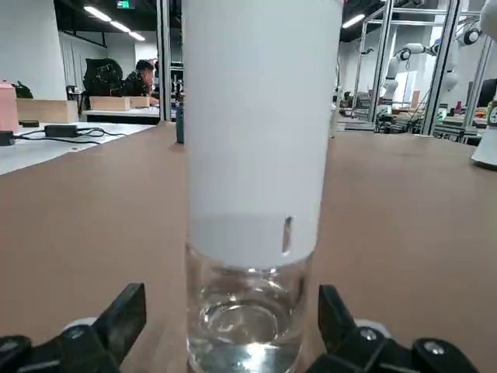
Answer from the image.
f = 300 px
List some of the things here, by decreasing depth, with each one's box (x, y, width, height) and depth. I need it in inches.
1. wooden box: [90, 96, 40, 15]; 86.5 in
2. wooden box: [16, 99, 63, 25]; 49.8 in
3. pink container: [0, 82, 19, 50]; 36.4 in
4. black power adapter: [44, 124, 36, 14]; 36.0 in
5. black power adapter: [0, 131, 16, 15]; 29.6 in
6. clear bottle with white label: [182, 0, 160, 373]; 3.9 in

